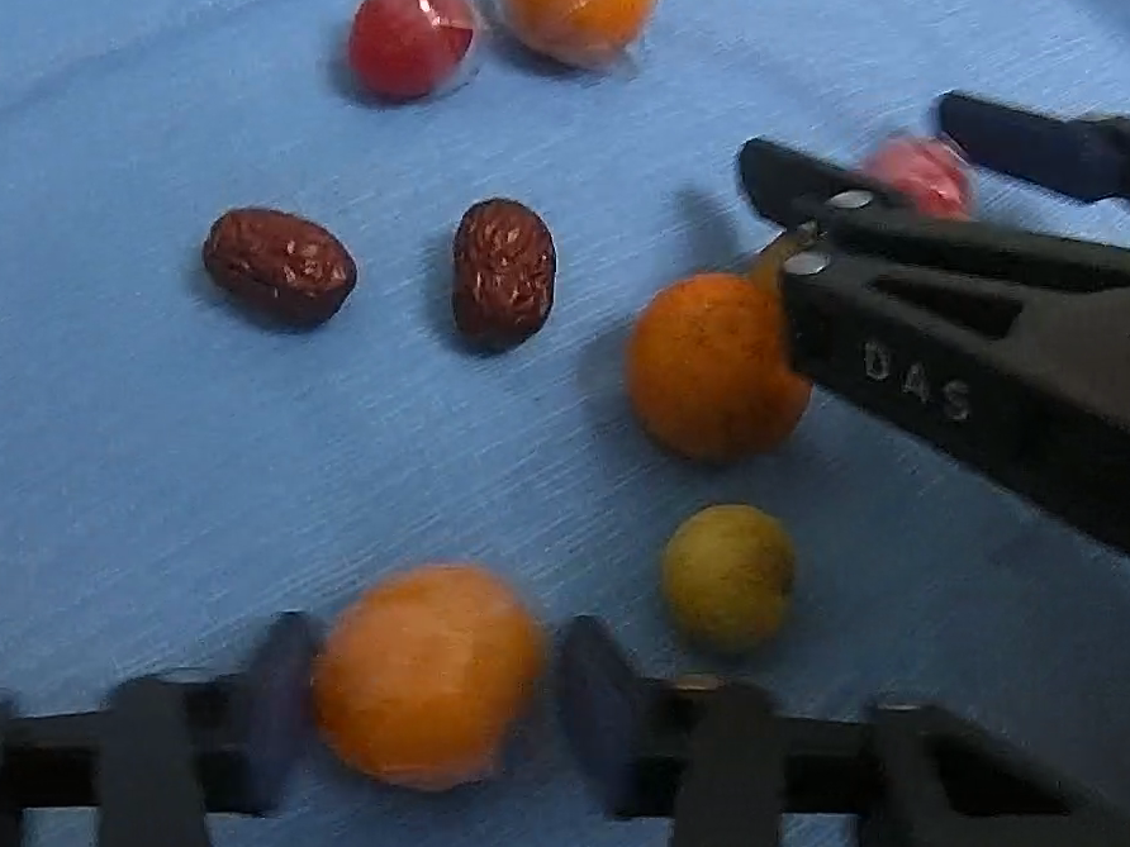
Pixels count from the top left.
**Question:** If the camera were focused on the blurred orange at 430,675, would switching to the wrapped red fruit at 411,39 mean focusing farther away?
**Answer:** Yes

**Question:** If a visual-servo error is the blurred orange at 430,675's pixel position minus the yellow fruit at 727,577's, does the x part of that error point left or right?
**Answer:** Left

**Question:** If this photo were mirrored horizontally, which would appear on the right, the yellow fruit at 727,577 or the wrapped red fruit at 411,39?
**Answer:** The wrapped red fruit

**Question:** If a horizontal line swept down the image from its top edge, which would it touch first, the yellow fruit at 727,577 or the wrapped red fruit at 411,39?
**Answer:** The wrapped red fruit

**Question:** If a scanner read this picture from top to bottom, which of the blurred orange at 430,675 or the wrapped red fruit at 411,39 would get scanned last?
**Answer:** The blurred orange

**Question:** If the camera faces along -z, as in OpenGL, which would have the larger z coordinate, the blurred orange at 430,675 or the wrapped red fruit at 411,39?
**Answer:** The blurred orange

